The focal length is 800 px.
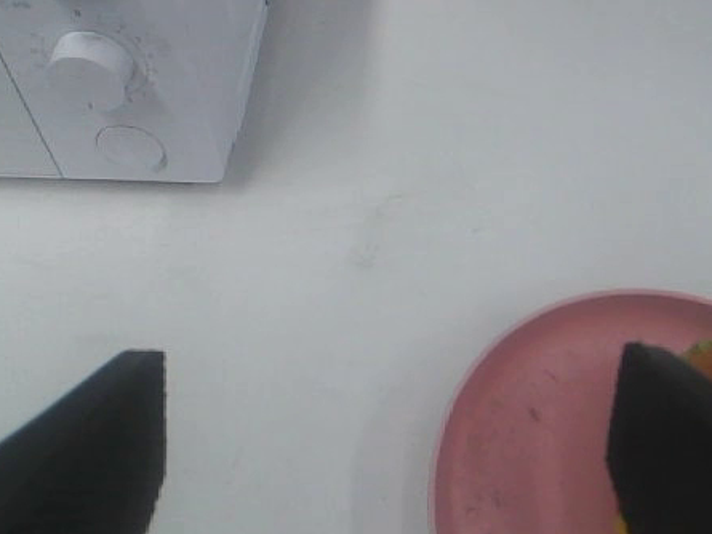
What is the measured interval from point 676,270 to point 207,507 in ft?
0.878

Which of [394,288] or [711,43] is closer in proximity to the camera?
[394,288]

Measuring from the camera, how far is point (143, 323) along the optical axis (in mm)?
426

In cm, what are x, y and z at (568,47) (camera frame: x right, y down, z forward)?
(14.5, -15.0, 53.1)

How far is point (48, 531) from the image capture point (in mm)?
85

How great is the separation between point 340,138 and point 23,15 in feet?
0.637

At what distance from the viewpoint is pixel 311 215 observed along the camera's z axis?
46.0 centimetres

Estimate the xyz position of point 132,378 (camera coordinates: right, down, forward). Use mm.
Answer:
(-29, 14, 106)

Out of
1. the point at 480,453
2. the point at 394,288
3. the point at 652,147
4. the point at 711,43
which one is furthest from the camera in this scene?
the point at 711,43

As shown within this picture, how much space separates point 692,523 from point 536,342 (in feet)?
0.977

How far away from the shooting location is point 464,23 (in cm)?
54.7

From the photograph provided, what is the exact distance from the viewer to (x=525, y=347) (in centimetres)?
38.9

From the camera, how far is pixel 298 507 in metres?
0.371

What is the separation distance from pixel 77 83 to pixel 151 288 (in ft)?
0.385

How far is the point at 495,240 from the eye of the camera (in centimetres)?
44.6

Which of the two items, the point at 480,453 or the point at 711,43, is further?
the point at 711,43

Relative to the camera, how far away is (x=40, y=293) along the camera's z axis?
0.439 meters

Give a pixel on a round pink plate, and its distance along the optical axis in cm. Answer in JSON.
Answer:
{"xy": [548, 454], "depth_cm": 37.3}
